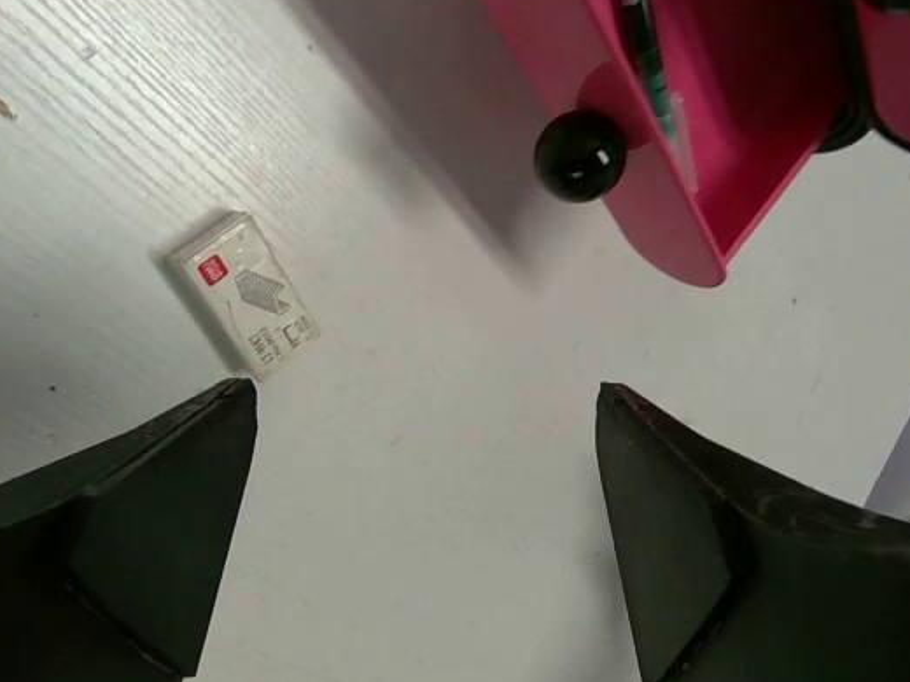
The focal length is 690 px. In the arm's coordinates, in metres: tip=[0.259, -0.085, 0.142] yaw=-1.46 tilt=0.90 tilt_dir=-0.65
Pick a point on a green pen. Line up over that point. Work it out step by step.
Green pen: at (637, 20)
Spot straight below the gripper: (213, 297)
Gap right in the image ≈ 0.136 m
Gap up in the image ≈ 0.092 m
Image right, in the arm's axes = (cos(yaw), sin(yaw)) = (cos(-1.46), sin(-1.46)) = (0.111, -0.994)
Image up, in the arm's axes = (-sin(yaw), cos(yaw)) = (0.994, 0.111)
Move = gap right × image right + gap up × image up = 0.136 × (0.111, -0.994) + 0.092 × (0.994, 0.111) = (0.107, -0.125) m
Target = tip + move = (0.259, -0.085) + (0.107, -0.125) = (0.366, -0.210) m
Distance to move = √(0.107² + (-0.125)²) = 0.165 m
Already lined up (within 0.02 m)? 0.165 ≥ 0.02, so no
